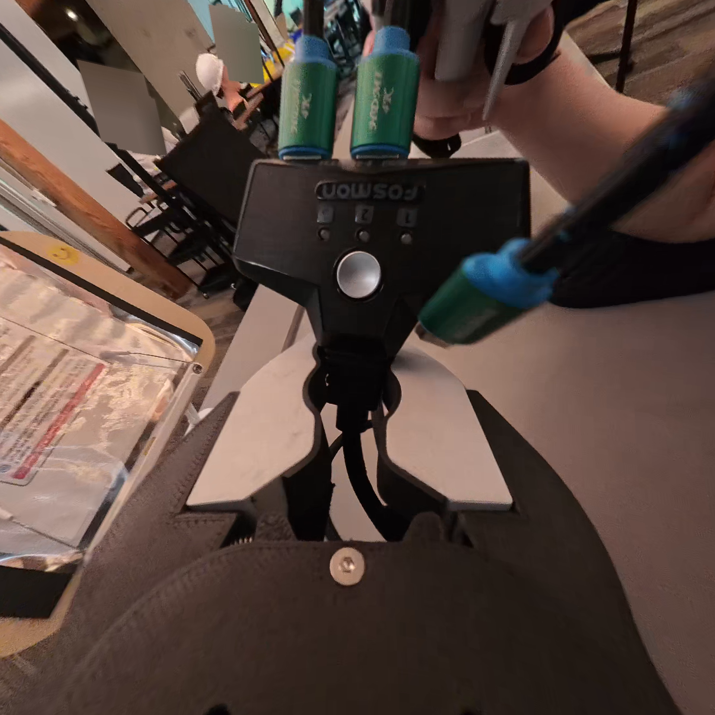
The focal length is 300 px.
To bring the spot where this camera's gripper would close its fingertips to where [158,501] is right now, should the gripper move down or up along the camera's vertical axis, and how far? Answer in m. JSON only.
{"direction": "down", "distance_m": 0.040}

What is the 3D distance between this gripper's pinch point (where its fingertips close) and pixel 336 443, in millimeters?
264

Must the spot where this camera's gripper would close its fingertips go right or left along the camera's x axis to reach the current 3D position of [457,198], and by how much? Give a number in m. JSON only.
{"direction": "right", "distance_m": 0.030}

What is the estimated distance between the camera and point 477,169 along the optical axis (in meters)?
0.087

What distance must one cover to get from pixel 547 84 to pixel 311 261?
0.270 m

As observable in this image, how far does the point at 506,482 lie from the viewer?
67 mm

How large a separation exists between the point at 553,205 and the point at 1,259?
26.40 inches

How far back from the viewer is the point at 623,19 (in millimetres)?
2061

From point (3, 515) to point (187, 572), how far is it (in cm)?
34.2

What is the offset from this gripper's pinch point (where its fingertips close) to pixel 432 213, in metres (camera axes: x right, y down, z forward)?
(0.023, -0.034, -0.054)

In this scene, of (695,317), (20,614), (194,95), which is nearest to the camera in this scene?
(20,614)

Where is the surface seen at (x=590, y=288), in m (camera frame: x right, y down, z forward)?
(0.259, -0.077, 0.333)

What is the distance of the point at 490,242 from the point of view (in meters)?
0.086

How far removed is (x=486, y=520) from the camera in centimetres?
6.0

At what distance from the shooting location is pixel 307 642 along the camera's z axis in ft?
0.138

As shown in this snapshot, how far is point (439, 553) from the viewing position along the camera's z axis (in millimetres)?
51

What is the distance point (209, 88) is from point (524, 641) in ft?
11.023

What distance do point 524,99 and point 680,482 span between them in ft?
1.050

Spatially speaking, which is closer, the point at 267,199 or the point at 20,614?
the point at 267,199

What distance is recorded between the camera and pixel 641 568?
21.7cm

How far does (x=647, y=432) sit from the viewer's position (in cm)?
25.8

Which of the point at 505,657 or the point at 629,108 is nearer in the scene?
the point at 505,657

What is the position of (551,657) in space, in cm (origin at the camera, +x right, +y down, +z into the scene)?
(2.6, 4.1, 4.1)

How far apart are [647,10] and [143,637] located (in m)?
3.660

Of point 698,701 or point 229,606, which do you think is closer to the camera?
point 229,606

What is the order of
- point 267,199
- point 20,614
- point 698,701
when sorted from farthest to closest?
point 20,614 > point 698,701 > point 267,199

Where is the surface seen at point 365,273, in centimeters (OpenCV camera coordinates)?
(0.3, -2.7, 9.6)
